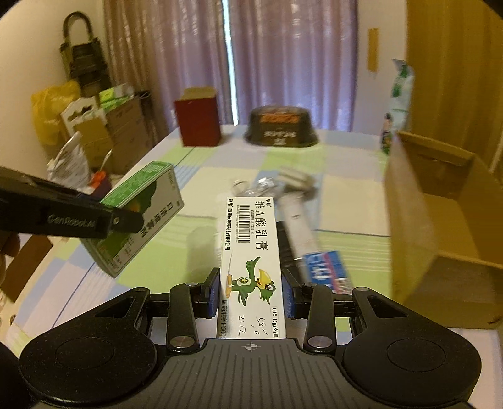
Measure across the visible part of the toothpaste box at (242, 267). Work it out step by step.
Actual span ≈ 3.5 cm
Edge pixels: (220, 267), (279, 267)
Span in the image = 279 − 220 = 59 px
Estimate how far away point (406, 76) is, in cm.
39.3
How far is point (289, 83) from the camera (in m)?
1.350
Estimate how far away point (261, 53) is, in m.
1.241
